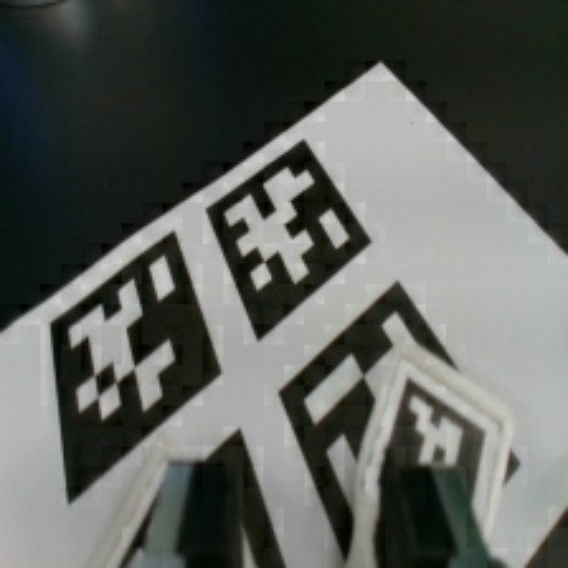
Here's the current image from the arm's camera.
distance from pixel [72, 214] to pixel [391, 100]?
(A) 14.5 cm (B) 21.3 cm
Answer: A
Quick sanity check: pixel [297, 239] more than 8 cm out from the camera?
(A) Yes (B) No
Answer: A
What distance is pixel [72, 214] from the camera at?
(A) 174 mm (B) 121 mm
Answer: A
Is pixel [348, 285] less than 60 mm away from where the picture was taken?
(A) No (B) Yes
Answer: A
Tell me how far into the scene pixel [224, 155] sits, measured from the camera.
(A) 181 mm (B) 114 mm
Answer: A
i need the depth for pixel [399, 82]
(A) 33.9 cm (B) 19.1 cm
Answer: B
